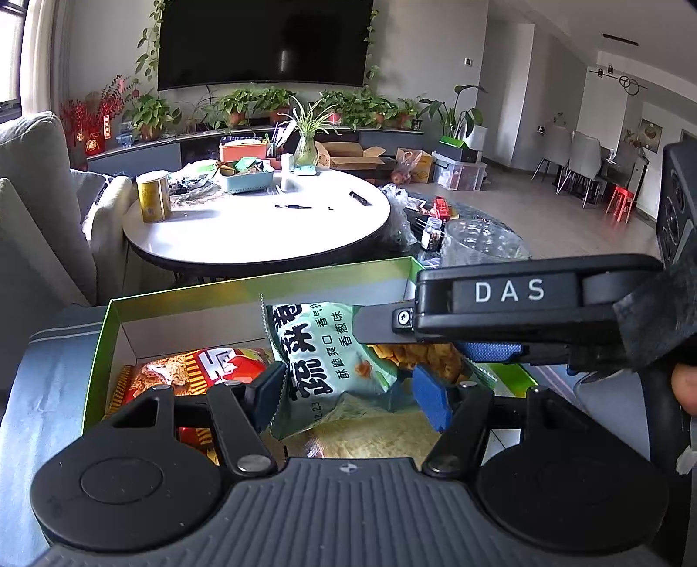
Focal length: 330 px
[INFO] 3D distance between the red snack bag located at (196,367) and the pale cracker packet located at (375,436) (inches): 4.8
[INFO] 3D distance between the green snack bag located at (323,358) and the round white table located at (262,227) (inches): 23.8
[INFO] 3D distance between the open green box located at (262,284) and the yellow tin located at (153,196) (inches): 24.4
